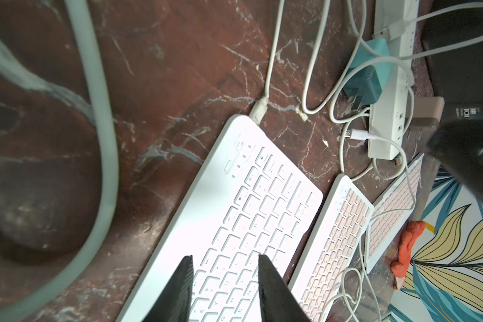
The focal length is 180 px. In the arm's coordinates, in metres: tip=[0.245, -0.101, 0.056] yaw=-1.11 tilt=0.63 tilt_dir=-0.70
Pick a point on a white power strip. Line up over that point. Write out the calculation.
White power strip: at (389, 110)
Spot straight below the gripper: (195, 228)
Gap right in the image ≈ 0.243 m
Gap up in the image ≈ 0.075 m
Image right, in the arm's axes = (cos(yaw), sin(yaw)) = (cos(-1.11), sin(-1.11)) = (0.445, -0.896)
Image up, in the arm's axes = (-sin(yaw), cos(yaw)) = (0.896, 0.445)
Move = gap right × image right + gap up × image up = 0.243 × (0.445, -0.896) + 0.075 × (0.896, 0.445) = (0.175, -0.184) m
New position = tip + move = (0.245, -0.101) + (0.175, -0.184) = (0.420, -0.285) m
Length of the move = √(0.175² + (-0.184)²) = 0.254 m
Lined up already (within 0.02 m)? 0.254 ≥ 0.02, so no
